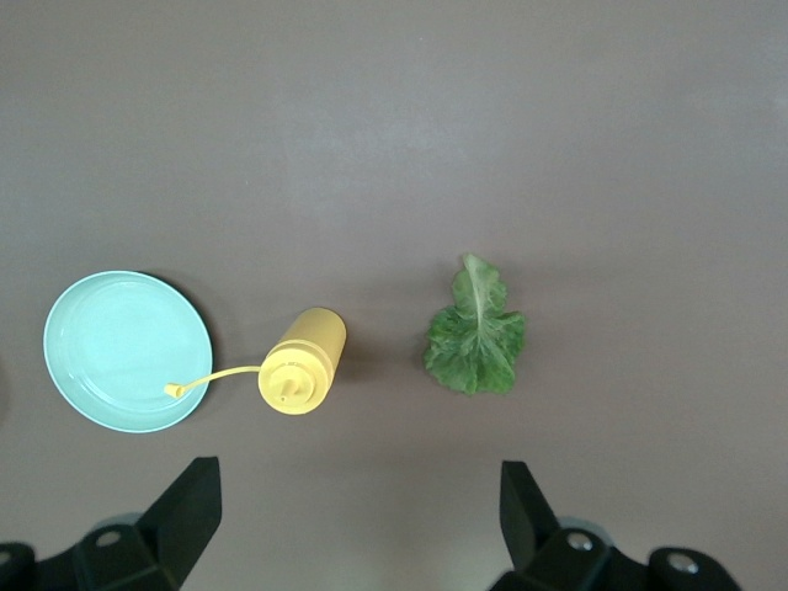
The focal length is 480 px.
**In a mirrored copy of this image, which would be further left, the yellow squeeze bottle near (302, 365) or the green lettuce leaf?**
the green lettuce leaf

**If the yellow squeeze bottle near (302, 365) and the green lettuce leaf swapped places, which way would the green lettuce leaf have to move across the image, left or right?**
left

